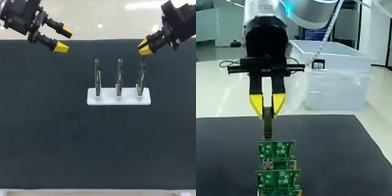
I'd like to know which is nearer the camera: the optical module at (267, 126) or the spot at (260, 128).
The optical module at (267, 126)
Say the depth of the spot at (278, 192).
Roughly 28.3 cm
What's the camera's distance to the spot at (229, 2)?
Roughly 500.1 cm
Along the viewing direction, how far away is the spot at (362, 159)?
Roughly 53.3 cm
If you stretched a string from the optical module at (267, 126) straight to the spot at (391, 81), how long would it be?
Roughly 488.8 cm
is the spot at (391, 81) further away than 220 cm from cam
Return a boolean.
True
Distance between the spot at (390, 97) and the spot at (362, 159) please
Roughly 332.4 cm
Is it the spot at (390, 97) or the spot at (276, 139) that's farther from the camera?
The spot at (390, 97)
